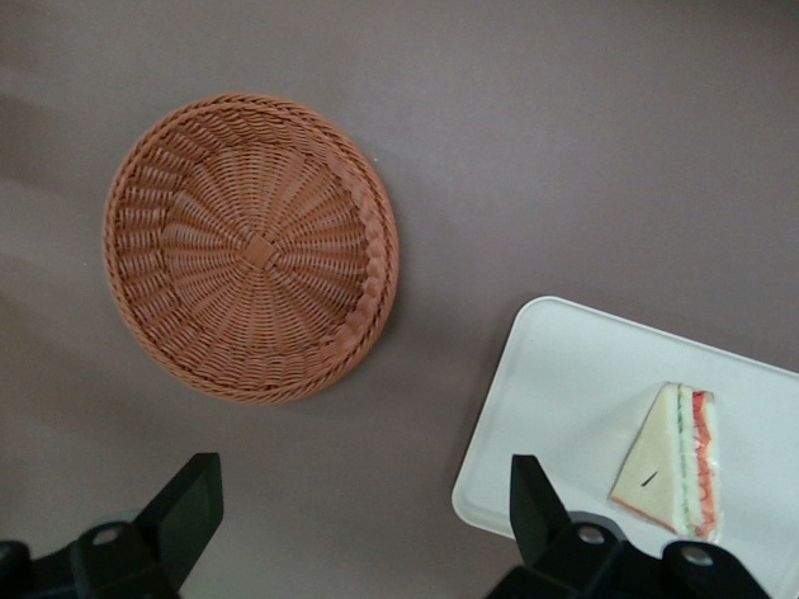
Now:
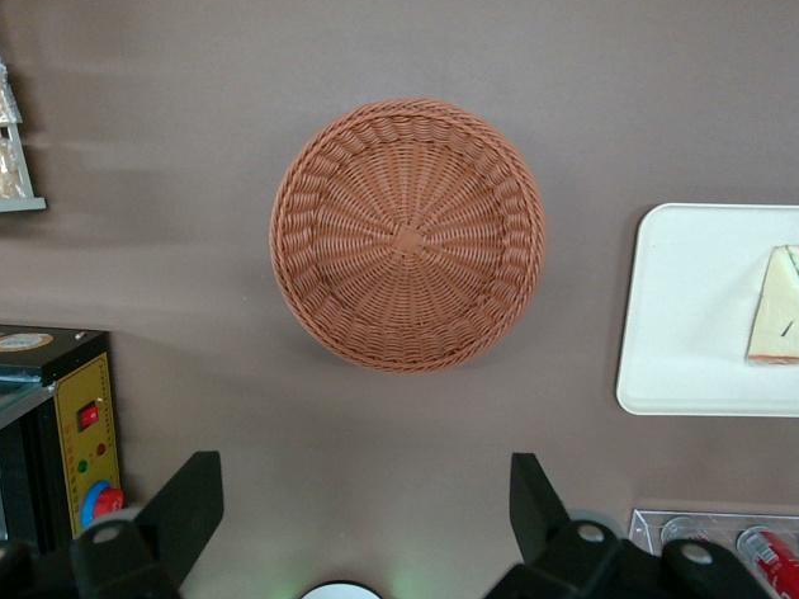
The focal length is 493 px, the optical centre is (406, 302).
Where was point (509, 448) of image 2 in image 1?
[323, 516]
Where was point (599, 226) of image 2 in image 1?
[475, 300]
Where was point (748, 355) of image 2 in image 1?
[611, 496]
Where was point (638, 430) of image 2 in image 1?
[469, 542]
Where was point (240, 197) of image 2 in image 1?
[105, 156]
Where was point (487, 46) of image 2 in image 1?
[398, 72]
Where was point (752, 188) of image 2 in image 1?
[654, 309]
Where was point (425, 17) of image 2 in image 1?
[340, 23]
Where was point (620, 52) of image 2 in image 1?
[539, 118]
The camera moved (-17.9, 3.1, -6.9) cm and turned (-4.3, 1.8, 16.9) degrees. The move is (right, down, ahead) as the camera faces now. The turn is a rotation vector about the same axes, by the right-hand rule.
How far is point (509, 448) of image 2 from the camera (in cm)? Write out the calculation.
Same point in image 1: (323, 516)
Lens distortion: small
Corrected for the turn = (323, 516) rotated by (4.3, -1.8, -16.9) degrees = (369, 491)
Parallax in x = 369 - 509 = -140 px
Pixels from centre = 369 - 406 = -37 px
Depth = (focal length * move right - pixels from centre * move ahead) / parallax = (493 * (-17.9) - (-37) * (-6.9)) / (-140) = (-8824.7 - 255.3) / (-140) = -9080 / (-140) = 64.9 cm
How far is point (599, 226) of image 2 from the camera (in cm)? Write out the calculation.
Same point in image 1: (475, 300)
Lens distortion: small
Corrected for the turn = (475, 300) rotated by (4.3, -1.8, -16.9) degrees = (451, 246)
Parallax in x = 451 - 599 = -148 px
Pixels from centre = 451 - 406 = 45 px
Depth = (focal length * move right - pixels from centre * move ahead) / parallax = (493 * (-17.9) - 45 * (-6.9)) / (-148) = (-8824.7 - (-310.5)) / (-148) = -8514.2 / (-148) = 57.5 cm
